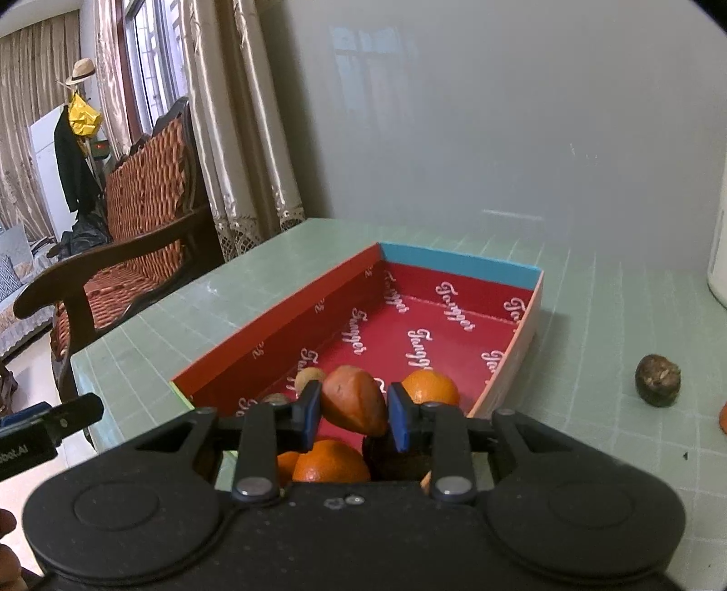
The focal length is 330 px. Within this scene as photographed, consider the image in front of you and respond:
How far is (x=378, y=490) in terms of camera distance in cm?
5.7

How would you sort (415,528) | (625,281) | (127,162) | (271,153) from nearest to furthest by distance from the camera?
(415,528)
(625,281)
(271,153)
(127,162)

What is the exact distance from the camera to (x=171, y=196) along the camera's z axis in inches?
32.00

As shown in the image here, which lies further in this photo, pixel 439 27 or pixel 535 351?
pixel 439 27

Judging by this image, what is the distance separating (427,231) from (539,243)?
174 mm

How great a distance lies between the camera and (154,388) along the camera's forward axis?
282mm

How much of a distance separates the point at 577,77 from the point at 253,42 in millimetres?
604

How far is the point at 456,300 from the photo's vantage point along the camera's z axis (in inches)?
12.23

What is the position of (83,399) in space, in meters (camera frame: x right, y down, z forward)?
(-0.165, 0.054, 0.151)

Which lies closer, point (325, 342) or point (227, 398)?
point (227, 398)

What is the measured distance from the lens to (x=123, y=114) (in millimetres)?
1327

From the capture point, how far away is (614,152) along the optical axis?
0.32 meters

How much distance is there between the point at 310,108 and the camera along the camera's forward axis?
61.9 cm

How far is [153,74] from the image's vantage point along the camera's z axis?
1.36 metres

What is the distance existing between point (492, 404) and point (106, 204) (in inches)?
93.08

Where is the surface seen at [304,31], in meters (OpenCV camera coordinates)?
(-0.105, -0.575, 0.516)

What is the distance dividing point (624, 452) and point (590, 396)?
0.06 metres

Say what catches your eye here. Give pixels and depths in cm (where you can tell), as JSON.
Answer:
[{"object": "orange-brown fruit", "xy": [355, 406], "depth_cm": 12.8}, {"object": "green tablecloth", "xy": [591, 318], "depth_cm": 26.4}, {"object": "red box", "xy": [291, 318], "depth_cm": 27.1}, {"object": "small tan round fruit", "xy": [310, 378]}, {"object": "dark brown round fruit", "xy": [658, 380]}, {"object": "orange", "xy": [430, 387], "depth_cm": 19.2}]
